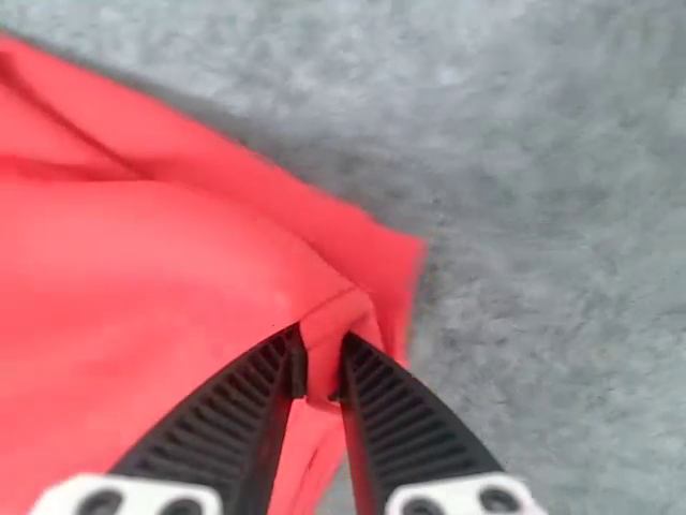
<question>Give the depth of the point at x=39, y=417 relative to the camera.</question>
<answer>Somewhere near 16.5 centimeters.</answer>
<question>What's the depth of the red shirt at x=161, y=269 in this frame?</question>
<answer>Depth: 14.6 centimeters.</answer>
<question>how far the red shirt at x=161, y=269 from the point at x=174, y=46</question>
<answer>Around 6.7 centimeters.</answer>
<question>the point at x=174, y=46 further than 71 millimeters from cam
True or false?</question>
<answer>true</answer>
